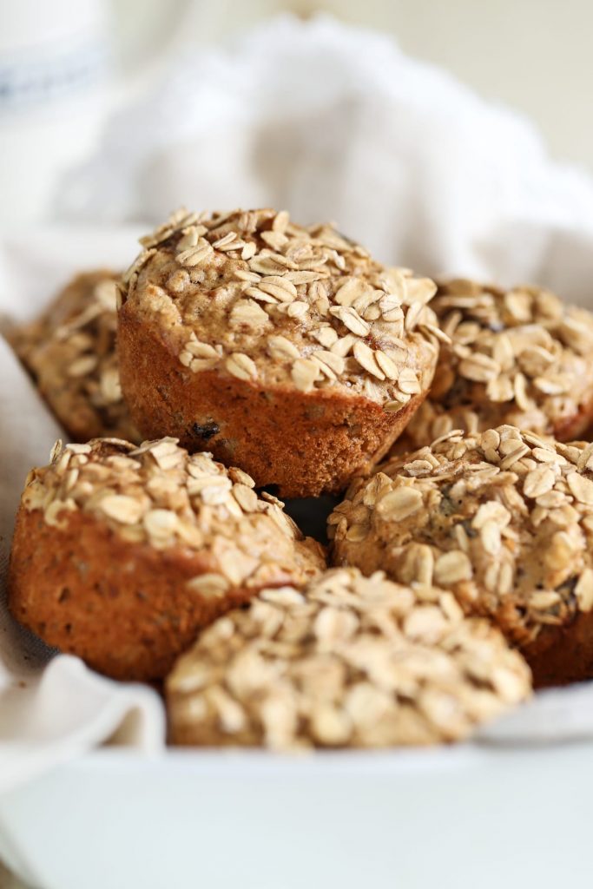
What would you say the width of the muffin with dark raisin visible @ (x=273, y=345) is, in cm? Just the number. 7.1
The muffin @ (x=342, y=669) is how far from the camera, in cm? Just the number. 28.3
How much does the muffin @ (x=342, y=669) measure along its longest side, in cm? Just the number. 6.8
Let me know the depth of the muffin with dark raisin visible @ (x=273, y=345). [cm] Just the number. 32.7
